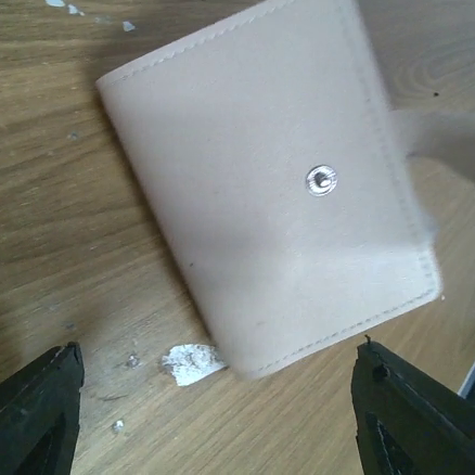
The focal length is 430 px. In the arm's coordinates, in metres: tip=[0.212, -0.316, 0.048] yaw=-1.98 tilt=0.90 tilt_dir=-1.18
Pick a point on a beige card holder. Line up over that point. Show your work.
Beige card holder: at (256, 136)
Spot straight below the gripper: (129, 352)
Gap right in the picture ≈ 0.022 m
Gap up in the picture ≈ 0.061 m
Picture right, in the arm's axes = (cos(yaw), sin(yaw)) = (cos(-1.98), sin(-1.98)) = (-0.398, -0.917)
Picture up, in the arm's axes = (-sin(yaw), cos(yaw)) = (0.917, -0.398)
Move = gap right × picture right + gap up × picture up = 0.022 × (-0.398, -0.917) + 0.061 × (0.917, -0.398) = (0.047, -0.044) m
New position = tip + move = (0.212, -0.316) + (0.047, -0.044) = (0.259, -0.360) m
Length of the move = √(0.047² + (-0.044)²) = 0.064 m
Lined up before moving (within 0.02 m)? 0.064 ≥ 0.02, so no
